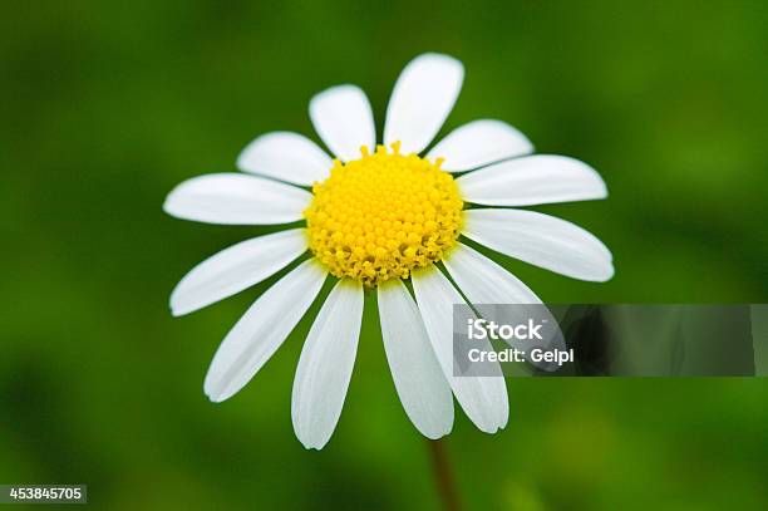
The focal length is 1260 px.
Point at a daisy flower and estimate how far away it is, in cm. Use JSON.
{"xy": [383, 246], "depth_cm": 7.7}
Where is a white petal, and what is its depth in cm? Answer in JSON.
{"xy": [326, 365], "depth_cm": 7.5}
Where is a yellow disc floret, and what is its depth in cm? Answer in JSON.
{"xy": [383, 216], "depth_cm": 7.8}
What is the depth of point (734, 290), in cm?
10.1
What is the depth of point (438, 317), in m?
0.075
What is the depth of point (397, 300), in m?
0.076
